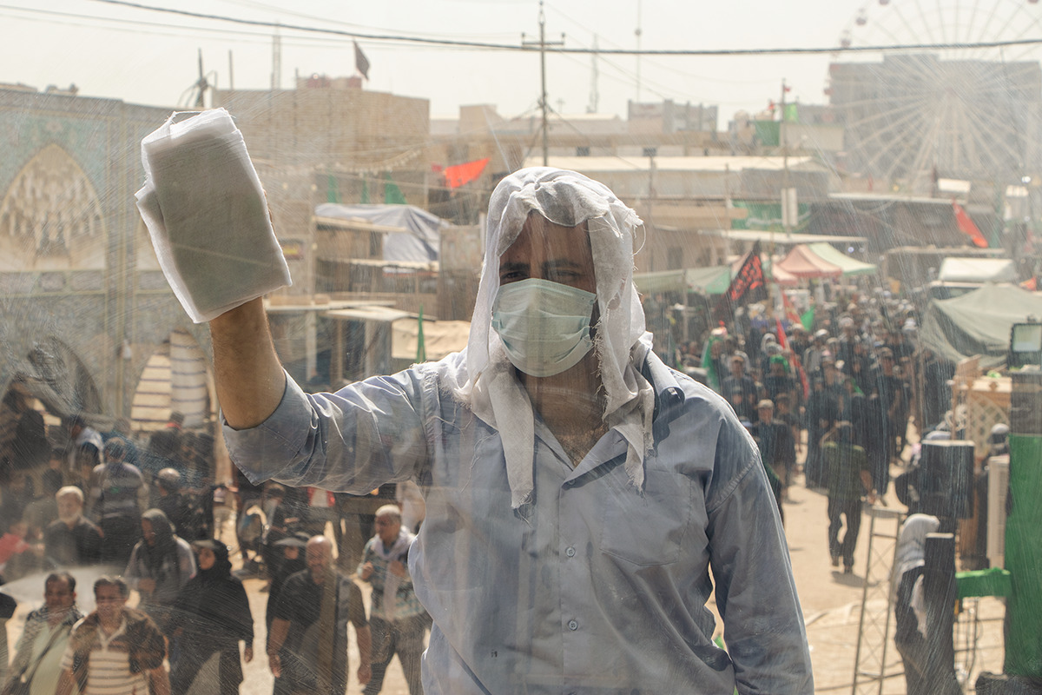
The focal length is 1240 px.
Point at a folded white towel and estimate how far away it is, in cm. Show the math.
Location: (207, 215)
Opposite edges: (181, 115), (234, 307)
Apparent size = sqrt((234 - 181)^2 + (307 - 115)^2) = 199 px
Real size: about 23.2 cm
Depth = focal length * real size / apparent size = 1240 * 23.2 / 199 = 144.6 cm
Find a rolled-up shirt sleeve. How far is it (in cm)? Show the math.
Location: (339, 437)
Opposite edges: (233, 458), (422, 420)
Apparent size = sqrt((422 - 233)^2 + (458 - 420)^2) = 193 px
Real size: about 25.9 cm
Depth = focal length * real size / apparent size = 1240 * 25.9 / 193 = 166.4 cm
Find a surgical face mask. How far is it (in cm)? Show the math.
Location: (543, 325)
Opposite edges: (495, 301), (590, 348)
Apparent size = sqrt((590 - 495)^2 + (348 - 301)^2) = 106 px
Real size: about 15.1 cm
Depth = focal length * real size / apparent size = 1240 * 15.1 / 106 = 176.6 cm
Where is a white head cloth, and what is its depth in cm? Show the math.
Location: (610, 333)
Opposite edges: (528, 498), (563, 170)
Apparent size = sqrt((563 - 528)^2 + (498 - 170)^2) = 330 px
Real size: about 47.7 cm
Depth = focal length * real size / apparent size = 1240 * 47.7 / 330 = 179.2 cm
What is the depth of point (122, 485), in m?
2.37
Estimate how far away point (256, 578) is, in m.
2.62
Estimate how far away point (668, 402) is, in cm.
180.8
